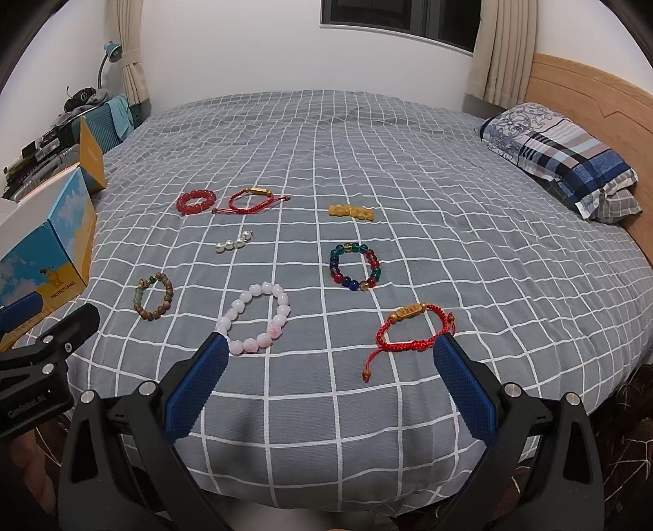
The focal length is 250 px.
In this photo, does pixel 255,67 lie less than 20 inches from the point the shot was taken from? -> No
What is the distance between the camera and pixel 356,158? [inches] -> About 21 inches
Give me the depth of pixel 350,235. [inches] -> About 12 inches
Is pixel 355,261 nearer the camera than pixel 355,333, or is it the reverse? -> Pixel 355,333
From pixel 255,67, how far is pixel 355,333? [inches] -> About 51 inches
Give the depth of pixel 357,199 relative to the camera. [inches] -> About 15 inches
